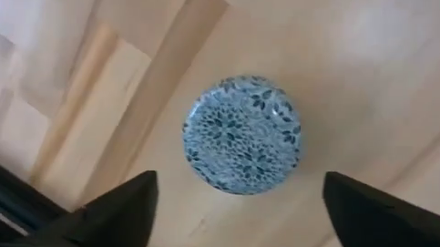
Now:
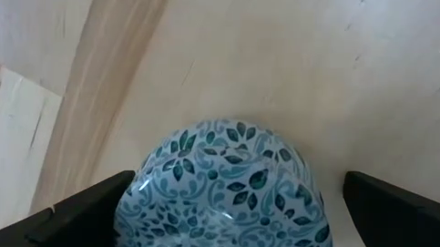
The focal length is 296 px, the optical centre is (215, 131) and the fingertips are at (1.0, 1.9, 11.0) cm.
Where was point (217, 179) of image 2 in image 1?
[246, 92]
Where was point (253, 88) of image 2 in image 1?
[268, 60]
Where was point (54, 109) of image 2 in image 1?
[145, 67]
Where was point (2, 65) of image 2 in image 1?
[119, 36]
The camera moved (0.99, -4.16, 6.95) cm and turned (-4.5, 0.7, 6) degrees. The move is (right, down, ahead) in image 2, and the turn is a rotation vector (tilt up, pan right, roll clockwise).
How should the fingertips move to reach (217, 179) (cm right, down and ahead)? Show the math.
In image 1: (246, 92)
Lens distortion: small
Without the rotation = (246, 92) rotated by (4.5, -0.7, -6) degrees = (237, 65)
Parallax in y = 65 − 179 = -114 px
Pixels from centre = 65 − 131 = -66 px
Depth = (focal length × move down − pixels from centre × move ahead) ÷ parallax = (296 × (-4.16) − (-66) × 6.95) ÷ (-114) = (-1231.36 − (-458.7)) ÷ (-114) = -772.66 ÷ (-114) = 6.8 cm
Right of the camera = (x − centre x) × depth ÷ focal length = (217 − 215) × 6.8 ÷ 296 = 0.0 cm
Down from the camera = (y − centre y) × depth ÷ focal length = (179 − 131) × 6.8 ÷ 296 = 1.1 cm
Offset = (right, down, depth) − fingertips = (0.0, 1.1, 6.8) − (1.0, 1.9, 11.0) = (-1.0, -0.8, -4.2) cm
If I closed now, would that point be between the fingertips? no
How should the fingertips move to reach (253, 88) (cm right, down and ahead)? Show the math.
In image 1: (268, 60)
Lens distortion: small
Without the rotation = (268, 60) rotated by (4.5, -0.7, -6) degrees = (256, 30)
Parallax in y = 30 − 88 = -58 px
Pixels from centre = 30 − 131 = -101 px
Depth = (focal length × move down − pixels from centre × move ahead) ÷ parallax = (296 × (-4.16) − (-101) × 6.95) ÷ (-58) = (-1231.36 − (-701.95)) ÷ (-58) = -529.41 ÷ (-58) = 9.1 cm
Right of the camera = (x − centre x) × depth ÷ focal length = (253 − 215) × 9.1 ÷ 296 = 1.2 cm
Down from the camera = (y − centre y) × depth ÷ focal length = (88 − 131) × 9.1 ÷ 296 = -1.3 cm
Offset = (right, down, depth) − fingertips = (1.2, -1.3, 9.1) − (1.0, 1.9, 11.0) = (0.2, -3.2, -1.9) cm
If I closed now, would that point be between the fingertips? no
